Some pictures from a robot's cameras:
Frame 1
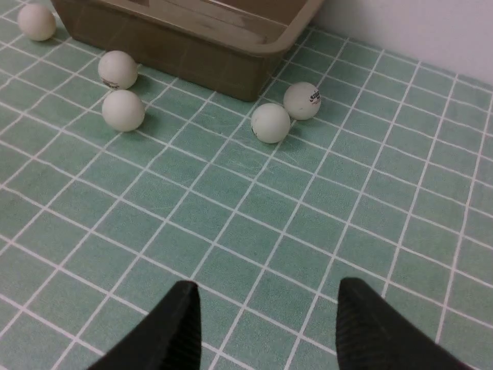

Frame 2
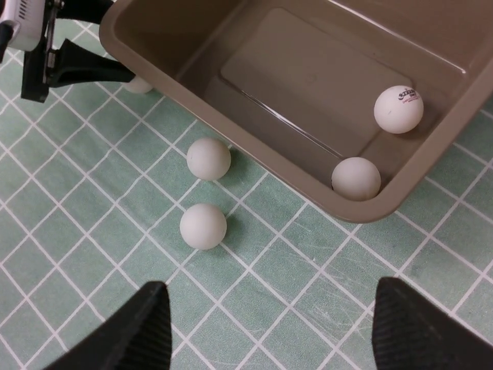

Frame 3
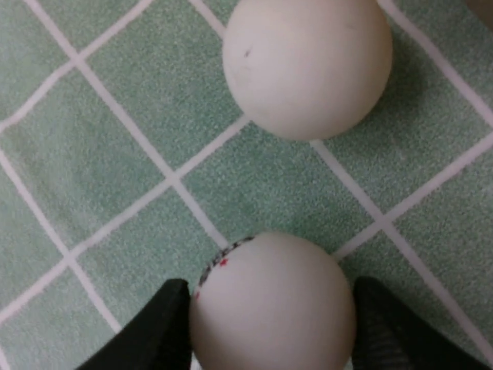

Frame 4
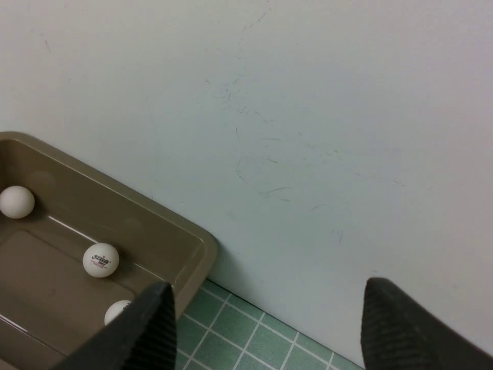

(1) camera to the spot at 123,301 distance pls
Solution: ~0.511 m
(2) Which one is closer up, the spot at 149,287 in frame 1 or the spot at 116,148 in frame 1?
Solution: The spot at 149,287 in frame 1
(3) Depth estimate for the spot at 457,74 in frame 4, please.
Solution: ~0.293 m
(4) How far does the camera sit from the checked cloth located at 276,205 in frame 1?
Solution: ~0.428 m
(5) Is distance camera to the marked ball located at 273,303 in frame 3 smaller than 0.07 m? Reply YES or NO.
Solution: NO
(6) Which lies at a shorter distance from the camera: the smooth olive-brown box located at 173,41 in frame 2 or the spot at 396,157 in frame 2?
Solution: The spot at 396,157 in frame 2
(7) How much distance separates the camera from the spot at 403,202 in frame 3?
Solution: ~0.129 m
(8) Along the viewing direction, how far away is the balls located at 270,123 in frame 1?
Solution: ~0.454 m
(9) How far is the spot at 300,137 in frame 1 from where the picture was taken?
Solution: ~0.490 m
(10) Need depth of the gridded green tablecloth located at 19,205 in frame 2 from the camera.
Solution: ~0.480 m
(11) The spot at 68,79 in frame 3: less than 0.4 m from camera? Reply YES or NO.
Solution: YES
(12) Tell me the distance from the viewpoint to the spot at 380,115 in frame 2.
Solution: ~0.399 m
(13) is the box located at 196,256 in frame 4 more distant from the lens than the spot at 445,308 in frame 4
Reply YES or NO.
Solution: YES
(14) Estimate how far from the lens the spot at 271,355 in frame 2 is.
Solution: ~0.371 m
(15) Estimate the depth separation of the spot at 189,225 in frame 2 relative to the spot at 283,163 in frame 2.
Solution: ~0.060 m
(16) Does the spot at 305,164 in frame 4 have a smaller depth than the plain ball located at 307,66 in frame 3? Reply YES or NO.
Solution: NO
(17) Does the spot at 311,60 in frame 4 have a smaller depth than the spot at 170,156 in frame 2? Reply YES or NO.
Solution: YES
